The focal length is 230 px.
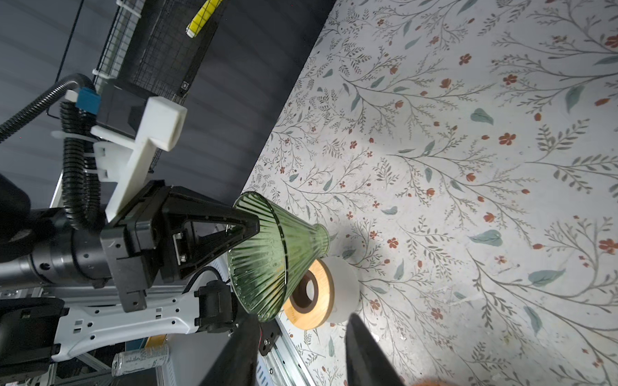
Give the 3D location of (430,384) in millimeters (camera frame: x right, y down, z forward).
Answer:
(158, 234, 308)

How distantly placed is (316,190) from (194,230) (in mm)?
333

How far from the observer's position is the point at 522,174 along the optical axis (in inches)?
11.70

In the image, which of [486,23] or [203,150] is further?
[203,150]

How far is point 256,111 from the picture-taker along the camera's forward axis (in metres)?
0.670

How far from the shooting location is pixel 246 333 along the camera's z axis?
79mm

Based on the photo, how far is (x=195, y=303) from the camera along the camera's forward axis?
0.435m

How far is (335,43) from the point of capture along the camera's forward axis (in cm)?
58.2

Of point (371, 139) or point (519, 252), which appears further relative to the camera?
point (371, 139)

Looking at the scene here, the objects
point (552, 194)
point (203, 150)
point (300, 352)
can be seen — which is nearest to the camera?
point (552, 194)

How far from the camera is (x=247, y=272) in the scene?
0.740 ft

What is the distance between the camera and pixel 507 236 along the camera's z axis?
29.3 cm

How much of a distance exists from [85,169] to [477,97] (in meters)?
0.460

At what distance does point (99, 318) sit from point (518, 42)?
0.730 metres

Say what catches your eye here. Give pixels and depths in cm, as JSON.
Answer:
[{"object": "floral table", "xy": [485, 171], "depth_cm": 32.2}, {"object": "wooden-lidded cup", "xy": [344, 278], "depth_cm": 36.5}, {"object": "green dripper", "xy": [287, 253], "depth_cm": 17.3}]

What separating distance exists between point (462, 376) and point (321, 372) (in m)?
0.221

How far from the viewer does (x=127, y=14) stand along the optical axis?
0.413 m

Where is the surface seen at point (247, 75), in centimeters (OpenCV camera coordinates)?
(-16.3, -28.9, 60.7)
